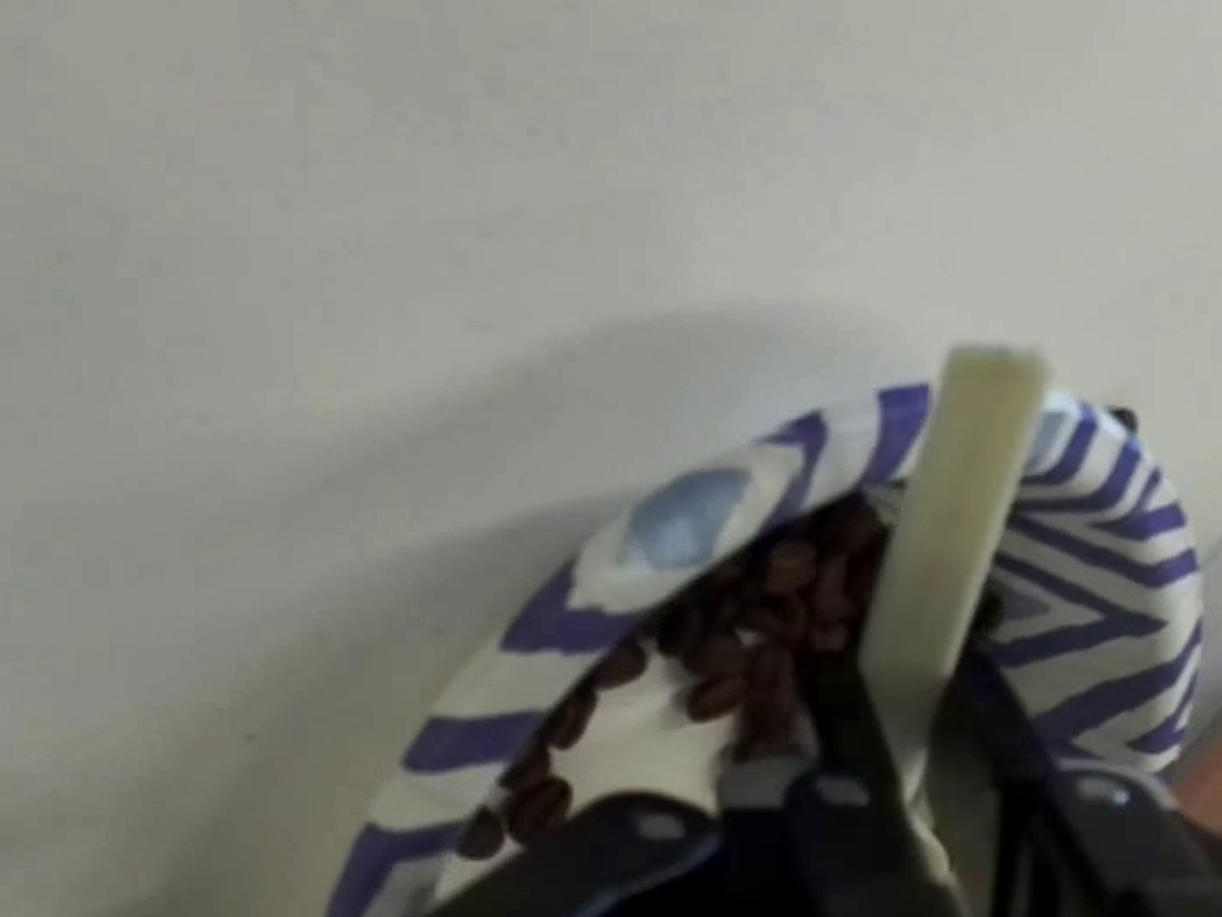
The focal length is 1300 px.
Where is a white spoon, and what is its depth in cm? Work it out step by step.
Position in the image: (957, 497)
Edges: (887, 547), (984, 579)
Size in the image = sqrt((984 - 887)**2 + (579 - 547)**2) = 102 px
Physical size ~ 1.2 cm
Depth = focal length * physical size / size in the image = 1300 * 1.2 / 102 = 15.3 cm
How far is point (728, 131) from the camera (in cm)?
15.6
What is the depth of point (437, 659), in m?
0.170
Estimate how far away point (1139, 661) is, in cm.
19.3
